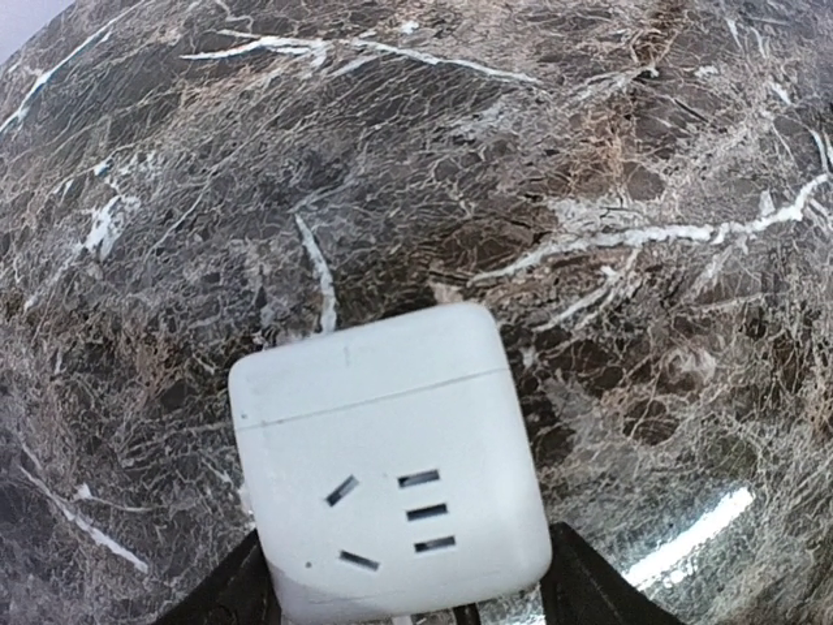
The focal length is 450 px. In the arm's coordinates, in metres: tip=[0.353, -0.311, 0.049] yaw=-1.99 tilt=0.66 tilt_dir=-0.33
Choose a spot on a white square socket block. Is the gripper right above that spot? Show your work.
White square socket block: pixel (383, 443)
Going straight down, the gripper lands at: (416, 551)
Gap right in the picture ≈ -0.004 m
Gap up in the picture ≈ 0.027 m
Picture right, in the arm's axes = (cos(yaw), sin(yaw)) = (cos(-1.99), sin(-1.99)) = (-0.407, -0.913)
Picture up, in the arm's axes = (-sin(yaw), cos(yaw)) = (0.913, -0.407)
Move = gap right × picture right + gap up × picture up = -0.004 × (-0.407, -0.913) + 0.027 × (0.913, -0.407) = (0.026, -0.007) m
Target = tip + move = (0.353, -0.311) + (0.026, -0.007) = (0.379, -0.318) m
Distance to move = √(0.026² + (-0.007)²) = 0.027 m
Lined up (within 0.02 m)? 0.027 ≥ 0.02, so no
